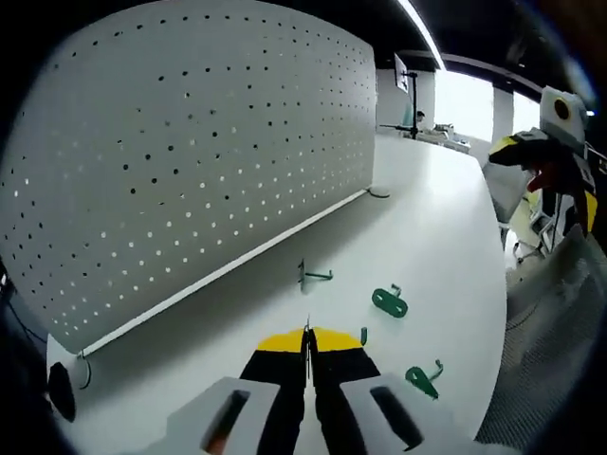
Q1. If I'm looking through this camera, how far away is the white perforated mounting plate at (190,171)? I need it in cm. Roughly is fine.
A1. Approximately 18 centimetres

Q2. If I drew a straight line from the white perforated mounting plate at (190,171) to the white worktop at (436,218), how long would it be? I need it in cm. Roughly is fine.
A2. Approximately 44 centimetres

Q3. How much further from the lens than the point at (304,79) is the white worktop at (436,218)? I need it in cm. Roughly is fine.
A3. Approximately 14 centimetres

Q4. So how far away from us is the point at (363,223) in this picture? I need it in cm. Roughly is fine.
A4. Approximately 36 centimetres

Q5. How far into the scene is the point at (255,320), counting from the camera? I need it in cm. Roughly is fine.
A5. Approximately 20 centimetres

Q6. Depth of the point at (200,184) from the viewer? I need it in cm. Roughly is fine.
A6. Approximately 20 centimetres

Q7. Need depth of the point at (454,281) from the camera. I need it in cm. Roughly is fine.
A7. Approximately 22 centimetres

